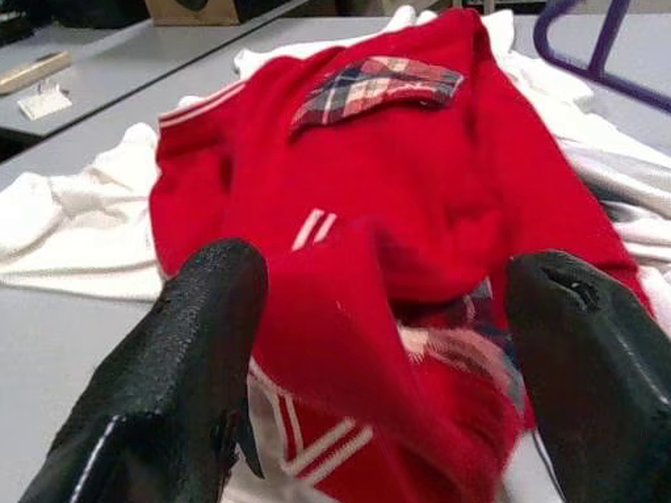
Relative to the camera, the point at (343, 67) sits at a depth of 0.318 metres.
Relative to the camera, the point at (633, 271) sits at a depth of 0.190 metres.
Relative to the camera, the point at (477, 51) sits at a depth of 0.354 metres.
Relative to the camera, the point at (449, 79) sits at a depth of 0.292 metres.
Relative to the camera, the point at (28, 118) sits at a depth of 0.630 metres.
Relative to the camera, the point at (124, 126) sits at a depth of 0.551 metres.
